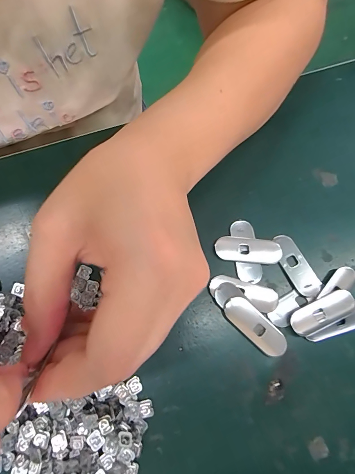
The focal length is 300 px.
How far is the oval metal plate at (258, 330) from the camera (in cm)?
21.7
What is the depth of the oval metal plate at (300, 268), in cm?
23.0
